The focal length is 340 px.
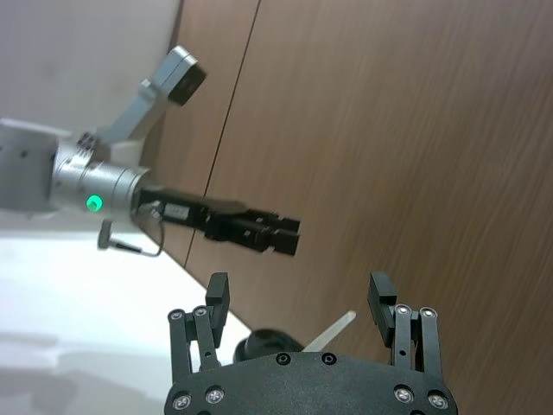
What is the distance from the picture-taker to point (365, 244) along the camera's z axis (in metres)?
0.463

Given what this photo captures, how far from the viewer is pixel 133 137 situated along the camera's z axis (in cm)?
31.4

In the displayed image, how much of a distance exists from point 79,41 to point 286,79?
1.802 ft

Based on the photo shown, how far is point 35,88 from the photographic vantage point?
776 millimetres

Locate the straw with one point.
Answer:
(339, 328)

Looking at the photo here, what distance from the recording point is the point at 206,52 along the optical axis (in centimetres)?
78.2

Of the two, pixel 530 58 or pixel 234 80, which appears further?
pixel 234 80

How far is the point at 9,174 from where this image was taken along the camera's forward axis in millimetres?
296

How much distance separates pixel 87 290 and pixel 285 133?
428 millimetres

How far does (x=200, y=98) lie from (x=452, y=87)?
21.90 inches

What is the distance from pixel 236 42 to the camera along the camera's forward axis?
704 millimetres

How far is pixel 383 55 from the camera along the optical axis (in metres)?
0.468

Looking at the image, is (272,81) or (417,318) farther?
(272,81)

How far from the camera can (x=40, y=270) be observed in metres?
0.585

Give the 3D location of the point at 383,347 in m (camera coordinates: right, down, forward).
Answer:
(0.134, 0.180, 0.432)

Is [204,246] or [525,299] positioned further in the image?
[204,246]

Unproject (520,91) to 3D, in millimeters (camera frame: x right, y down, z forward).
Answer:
(254, -122, 352)

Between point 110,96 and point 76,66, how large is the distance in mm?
98
